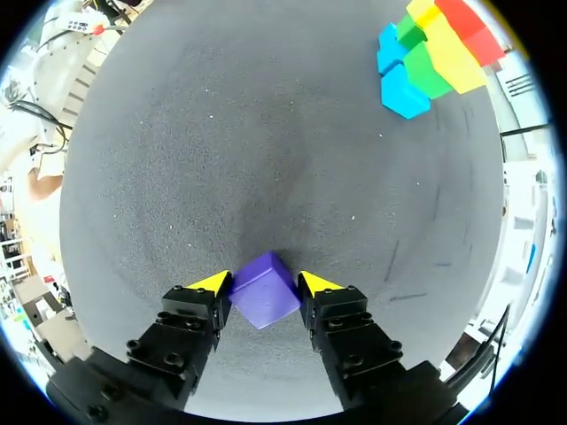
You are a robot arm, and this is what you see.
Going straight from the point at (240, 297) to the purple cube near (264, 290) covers 0.5 inches.
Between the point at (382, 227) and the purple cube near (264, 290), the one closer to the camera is the purple cube near (264, 290).
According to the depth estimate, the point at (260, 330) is 4.8 inches from the camera.
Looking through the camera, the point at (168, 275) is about 4.6 inches away.
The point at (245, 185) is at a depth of 4.5 inches.
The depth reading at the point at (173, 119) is 4.3 inches.
